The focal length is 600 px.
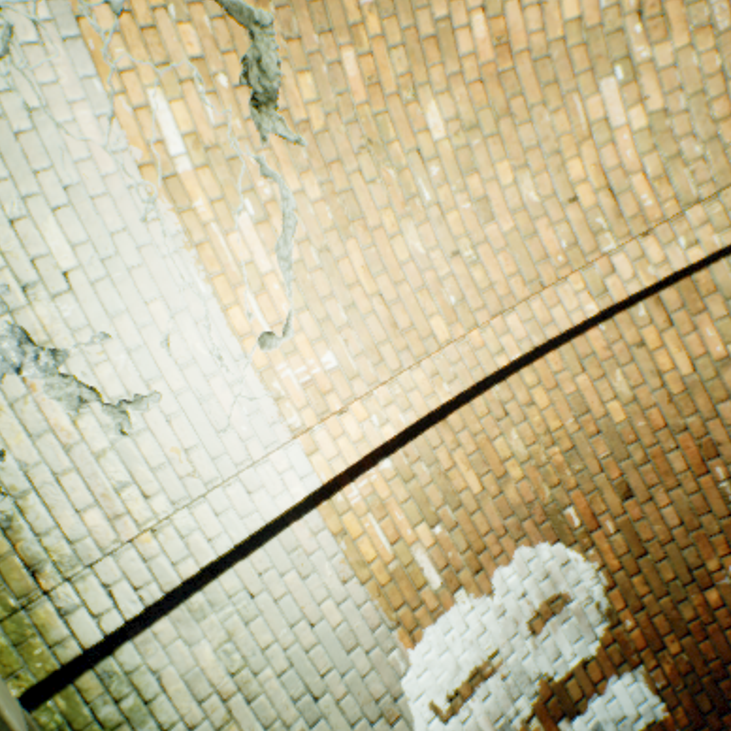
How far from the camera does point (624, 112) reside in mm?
3611

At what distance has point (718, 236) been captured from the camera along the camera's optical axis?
3401 millimetres

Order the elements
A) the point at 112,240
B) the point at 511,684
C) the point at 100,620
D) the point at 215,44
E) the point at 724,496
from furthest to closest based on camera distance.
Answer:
the point at 724,496 > the point at 511,684 > the point at 215,44 > the point at 112,240 > the point at 100,620

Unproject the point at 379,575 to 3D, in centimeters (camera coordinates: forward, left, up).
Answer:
(324, -8, -119)

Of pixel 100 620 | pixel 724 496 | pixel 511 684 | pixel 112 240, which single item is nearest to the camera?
pixel 100 620

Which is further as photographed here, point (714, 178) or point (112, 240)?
point (714, 178)

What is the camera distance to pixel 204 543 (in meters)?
2.60

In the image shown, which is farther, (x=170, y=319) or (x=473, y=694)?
(x=473, y=694)

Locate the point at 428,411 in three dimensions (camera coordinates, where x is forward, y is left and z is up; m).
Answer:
(3.41, -0.35, -0.28)

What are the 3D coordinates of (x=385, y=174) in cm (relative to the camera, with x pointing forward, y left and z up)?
(367, -11, 107)

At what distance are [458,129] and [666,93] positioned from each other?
3.62 ft

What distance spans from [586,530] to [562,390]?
0.91m

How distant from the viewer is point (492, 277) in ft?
12.5

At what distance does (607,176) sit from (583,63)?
0.61 m

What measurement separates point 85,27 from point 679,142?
3063 millimetres

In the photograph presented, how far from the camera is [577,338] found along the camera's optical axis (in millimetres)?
3828

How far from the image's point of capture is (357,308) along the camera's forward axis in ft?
11.7

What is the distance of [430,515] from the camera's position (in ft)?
11.5

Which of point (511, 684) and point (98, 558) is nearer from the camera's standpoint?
point (98, 558)

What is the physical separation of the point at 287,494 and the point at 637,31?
306 cm

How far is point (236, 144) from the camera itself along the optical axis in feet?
10.8

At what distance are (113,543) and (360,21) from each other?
9.86ft

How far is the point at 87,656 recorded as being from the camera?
241 centimetres
